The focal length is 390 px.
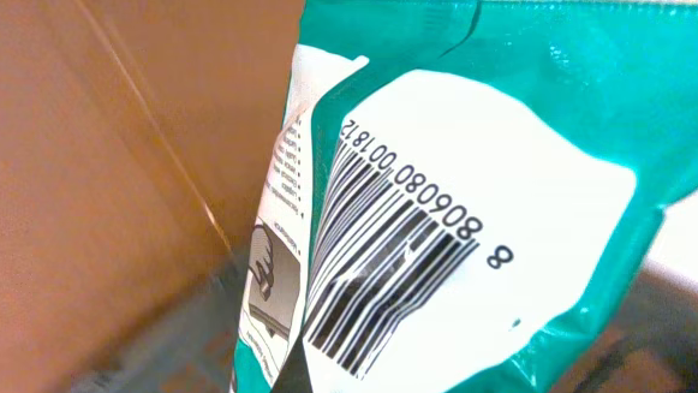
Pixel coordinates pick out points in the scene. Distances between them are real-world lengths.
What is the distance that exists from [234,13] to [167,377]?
0.293 meters

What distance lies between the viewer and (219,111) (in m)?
0.338

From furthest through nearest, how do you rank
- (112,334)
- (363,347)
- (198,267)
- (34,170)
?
1. (198,267)
2. (112,334)
3. (34,170)
4. (363,347)

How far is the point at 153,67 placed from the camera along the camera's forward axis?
0.304 metres

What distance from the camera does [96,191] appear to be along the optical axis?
302mm

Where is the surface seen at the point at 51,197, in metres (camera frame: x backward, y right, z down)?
(-0.282, -0.221, 0.001)

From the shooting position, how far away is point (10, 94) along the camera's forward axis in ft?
0.824

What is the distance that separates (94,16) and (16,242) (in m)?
0.172

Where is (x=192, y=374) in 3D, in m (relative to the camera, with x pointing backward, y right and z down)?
(-0.301, -0.123, 0.140)

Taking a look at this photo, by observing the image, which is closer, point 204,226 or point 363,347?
point 363,347

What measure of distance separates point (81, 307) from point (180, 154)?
0.150m

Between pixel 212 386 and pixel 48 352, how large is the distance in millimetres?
138

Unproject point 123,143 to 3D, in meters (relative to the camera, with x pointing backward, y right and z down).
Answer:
(-0.306, -0.180, -0.042)

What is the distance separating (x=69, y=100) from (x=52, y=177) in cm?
5.8

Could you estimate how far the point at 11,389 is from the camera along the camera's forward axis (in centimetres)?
29.8

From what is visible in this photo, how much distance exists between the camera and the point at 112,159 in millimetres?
303

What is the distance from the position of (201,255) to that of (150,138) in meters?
0.123

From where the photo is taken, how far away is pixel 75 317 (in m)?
0.313

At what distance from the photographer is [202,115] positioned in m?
0.333

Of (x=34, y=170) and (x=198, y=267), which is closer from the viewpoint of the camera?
(x=34, y=170)

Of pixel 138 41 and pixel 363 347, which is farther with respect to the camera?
pixel 138 41

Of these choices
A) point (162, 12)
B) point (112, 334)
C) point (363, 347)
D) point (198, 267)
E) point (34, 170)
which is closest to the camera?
point (363, 347)

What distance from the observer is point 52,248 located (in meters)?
0.290
